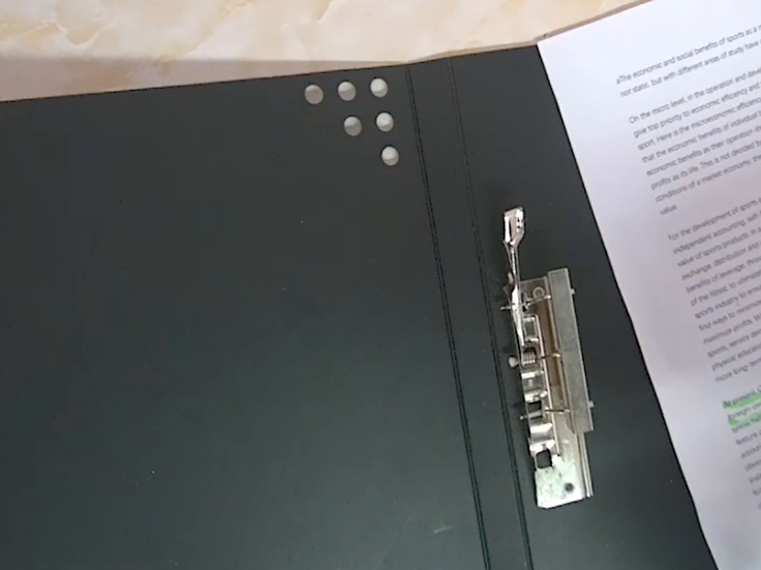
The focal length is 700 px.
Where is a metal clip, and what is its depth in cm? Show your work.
Location: (537, 298)
Edge pixels: (521, 210), (572, 501)
Span in pixels = √((572 - 521)² + (501 - 210)²) = 295 px
Actual span ≈ 13.2 cm
Depth = focal length × actual span / span in pixels = 700 × 13.2 / 295 = 31.3 cm
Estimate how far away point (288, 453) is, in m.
0.310
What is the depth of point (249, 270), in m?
0.308
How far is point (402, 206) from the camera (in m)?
0.320
